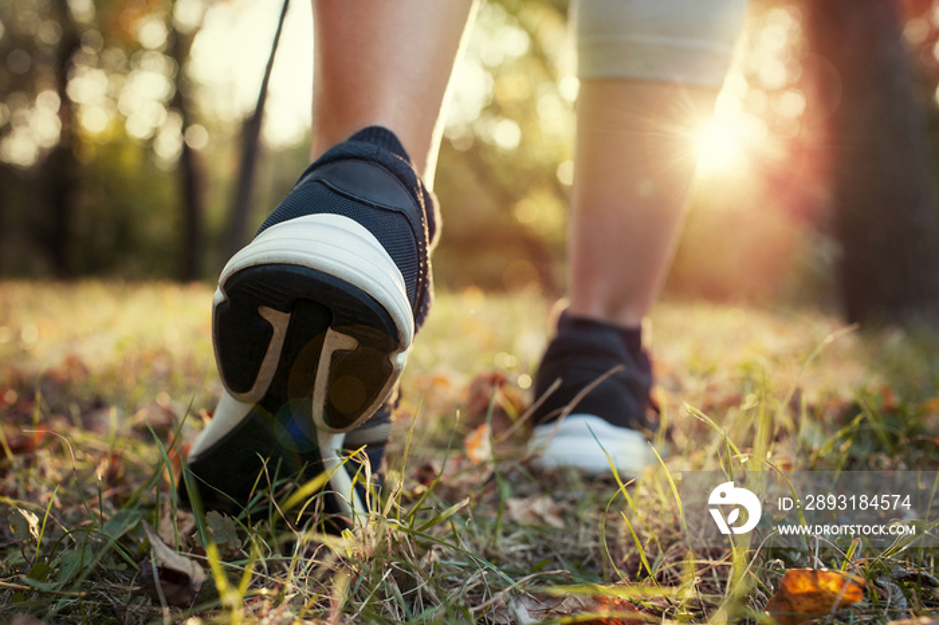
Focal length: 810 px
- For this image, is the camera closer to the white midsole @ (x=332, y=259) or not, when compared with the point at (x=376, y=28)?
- Yes
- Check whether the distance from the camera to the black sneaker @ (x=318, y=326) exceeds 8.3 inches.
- Yes
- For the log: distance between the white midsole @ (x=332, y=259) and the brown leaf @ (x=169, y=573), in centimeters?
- Looks like 16.3 centimeters.
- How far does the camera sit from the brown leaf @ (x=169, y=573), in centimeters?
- About 37.0 centimeters from the camera.
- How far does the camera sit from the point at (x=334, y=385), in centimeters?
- Estimated at 38.3 centimeters.
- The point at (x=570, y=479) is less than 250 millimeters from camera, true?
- No
